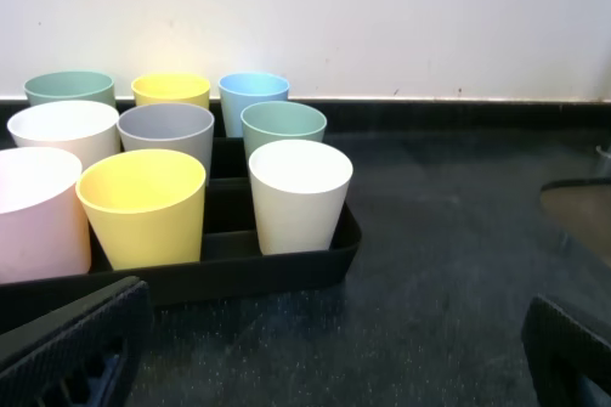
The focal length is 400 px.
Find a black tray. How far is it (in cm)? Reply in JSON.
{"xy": [235, 272], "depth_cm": 27.2}
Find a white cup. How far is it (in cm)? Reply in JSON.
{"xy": [299, 169], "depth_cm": 32.2}
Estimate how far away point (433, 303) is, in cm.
30.7
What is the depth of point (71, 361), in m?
0.069
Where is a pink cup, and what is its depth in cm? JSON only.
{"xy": [11, 213], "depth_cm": 21.0}
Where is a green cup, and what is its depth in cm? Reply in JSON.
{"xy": [275, 120], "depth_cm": 38.9}
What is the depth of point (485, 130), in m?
0.619
